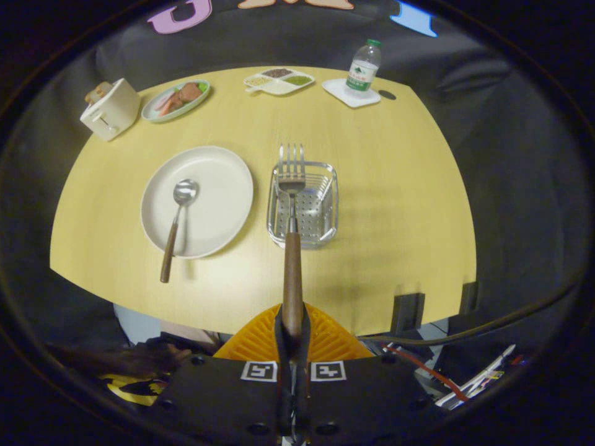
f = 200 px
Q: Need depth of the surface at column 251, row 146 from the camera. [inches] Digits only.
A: 13.9
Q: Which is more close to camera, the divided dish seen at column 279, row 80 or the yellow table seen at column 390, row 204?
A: yellow table
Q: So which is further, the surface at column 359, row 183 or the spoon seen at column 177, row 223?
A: surface at column 359, row 183
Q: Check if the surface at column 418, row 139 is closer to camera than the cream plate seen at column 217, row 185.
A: No.
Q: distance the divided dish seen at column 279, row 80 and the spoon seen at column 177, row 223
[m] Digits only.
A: 0.486
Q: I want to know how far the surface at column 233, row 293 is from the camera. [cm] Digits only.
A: 27.1
